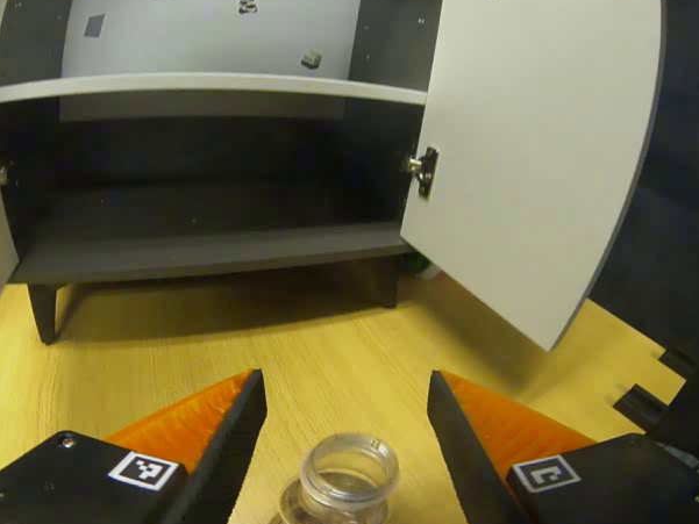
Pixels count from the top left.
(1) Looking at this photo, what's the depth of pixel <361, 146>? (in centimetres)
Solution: Close to 50.5 centimetres.
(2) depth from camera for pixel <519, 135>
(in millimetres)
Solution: 257 millimetres, roughly.
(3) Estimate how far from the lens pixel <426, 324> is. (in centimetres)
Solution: The camera is 47.2 centimetres from pixel <426, 324>.
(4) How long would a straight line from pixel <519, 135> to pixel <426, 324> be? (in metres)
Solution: My estimate is 0.299 metres.
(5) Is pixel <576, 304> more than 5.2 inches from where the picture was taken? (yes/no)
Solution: Yes
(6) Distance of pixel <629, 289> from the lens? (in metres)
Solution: Roughly 0.970 metres from the viewpoint.
